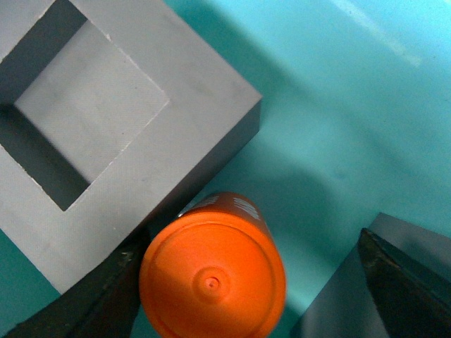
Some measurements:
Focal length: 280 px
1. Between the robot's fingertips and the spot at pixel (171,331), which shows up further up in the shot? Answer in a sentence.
The robot's fingertips are further up in the shot.
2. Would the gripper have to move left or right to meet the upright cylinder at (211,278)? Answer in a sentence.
Measured against the claw, the upright cylinder at (211,278) lies left.
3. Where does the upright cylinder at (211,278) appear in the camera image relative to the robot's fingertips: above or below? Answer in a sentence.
In the camera image, the upright cylinder at (211,278) is below the robot's fingertips.
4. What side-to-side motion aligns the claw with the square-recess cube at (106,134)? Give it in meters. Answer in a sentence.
Taken left-right from the claw, the square-recess cube at (106,134) is located 0.050 m to the left.
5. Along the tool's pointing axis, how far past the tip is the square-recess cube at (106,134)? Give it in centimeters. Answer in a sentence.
For the fingertips to be even with the square-recess cube at (106,134), the arm must advance 1.6 cm.
